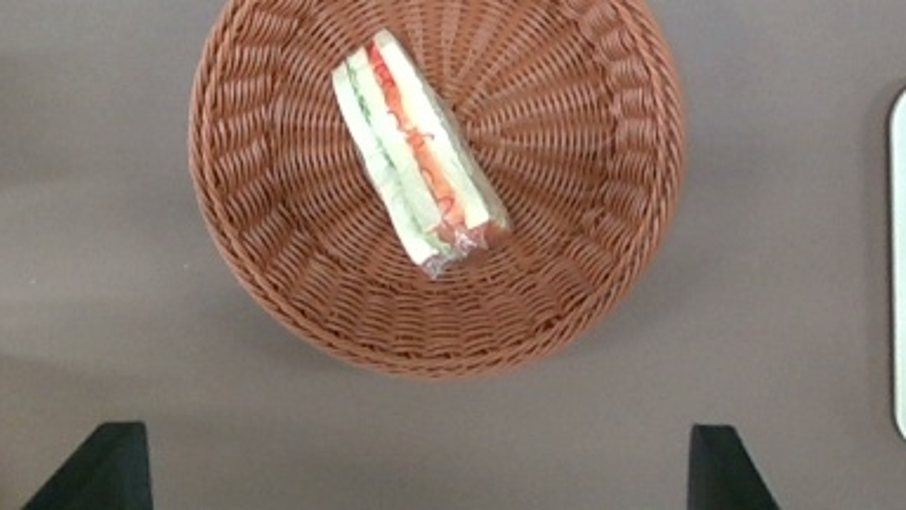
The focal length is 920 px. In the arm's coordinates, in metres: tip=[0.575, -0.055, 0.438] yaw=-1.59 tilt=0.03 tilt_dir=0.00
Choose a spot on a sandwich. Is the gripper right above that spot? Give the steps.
Sandwich: pixel (416, 157)
Spot straight below the gripper: (470, 144)
Offset right in the picture ≈ -0.029 m
Offset up in the picture ≈ -0.002 m
Picture right, in the arm's axes = (cos(yaw), sin(yaw)) = (cos(-1.59), sin(-1.59)) = (-0.019, -1.000)
Picture up, in the arm's axes = (-sin(yaw), cos(yaw)) = (1.000, -0.019)
Move = offset right × picture right + offset up × picture up = -0.029 × (-0.019, -1.000) + (-0.002) × (1.000, -0.019) = (-0.001, 0.029) m
New position = tip + move = (0.575, -0.055) + (-0.001, 0.029) = (0.574, -0.026) m
Distance to move = √((-0.001)² + 0.029²) = 0.029 m
Lined up (within 0.02 m)? 0.029 ≥ 0.02, so no
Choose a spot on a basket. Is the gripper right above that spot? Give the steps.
Basket: pixel (265, 206)
Spot straight below the gripper: (470, 144)
Offset right in the picture ≈ -0.131 m
Offset up in the picture ≈ -0.044 m
Picture right, in the arm's axes = (cos(yaw), sin(yaw)) = (cos(-1.59), sin(-1.59)) = (-0.019, -1.000)
Picture up, in the arm's axes = (-sin(yaw), cos(yaw)) = (1.000, -0.019)
Move = offset right × picture right + offset up × picture up = -0.131 × (-0.019, -1.000) + (-0.044) × (1.000, -0.019) = (-0.042, 0.132) m
New position = tip + move = (0.575, -0.055) + (-0.042, 0.132) = (0.533, 0.077) m
Distance to move = √((-0.042)² + 0.132²) = 0.139 m
Lined up (within 0.02 m)? 0.139 ≥ 0.02, so no
